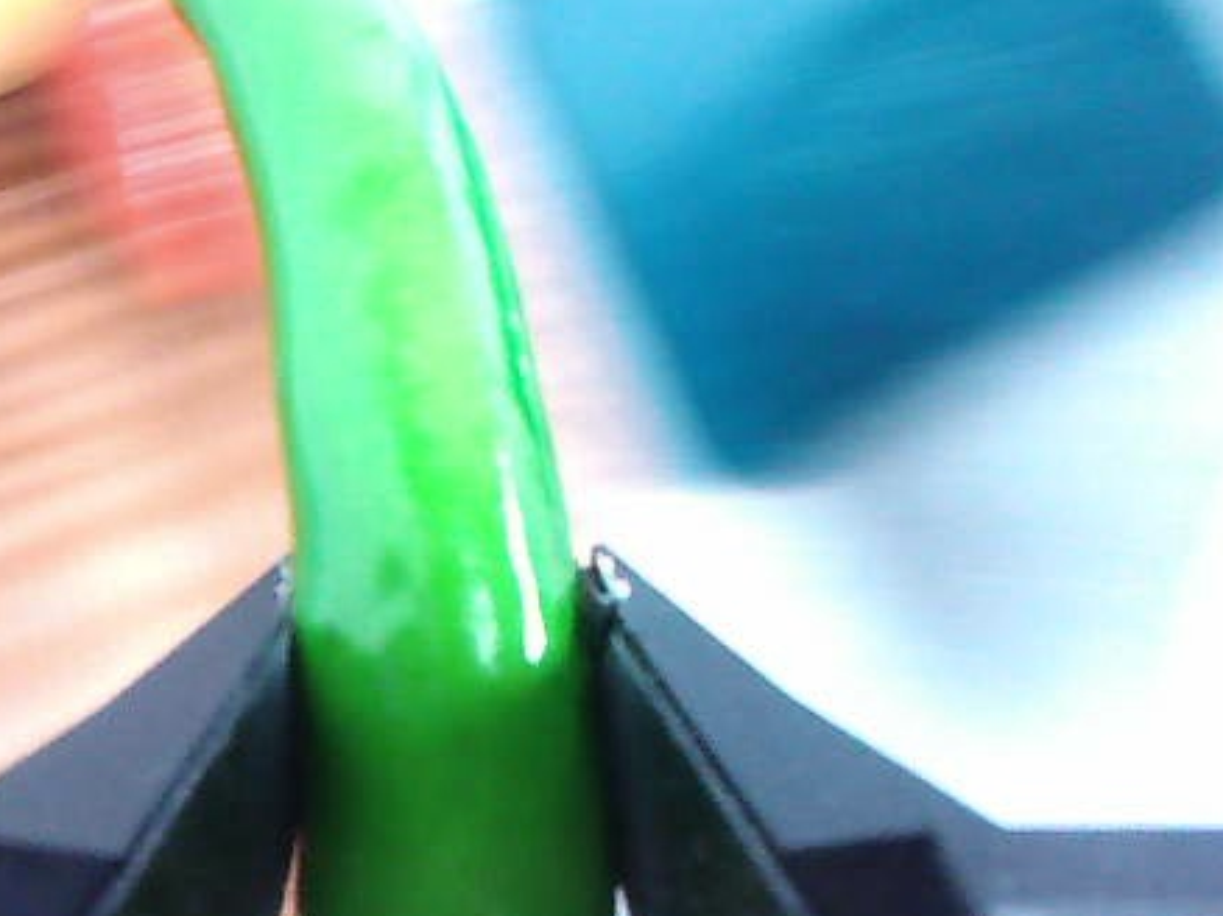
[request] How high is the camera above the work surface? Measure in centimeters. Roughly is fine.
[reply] 32 centimeters
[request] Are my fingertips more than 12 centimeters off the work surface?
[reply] yes
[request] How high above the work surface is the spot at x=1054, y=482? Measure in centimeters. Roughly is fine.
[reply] 0 centimeters
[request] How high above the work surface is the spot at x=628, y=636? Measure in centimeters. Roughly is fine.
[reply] 21 centimeters
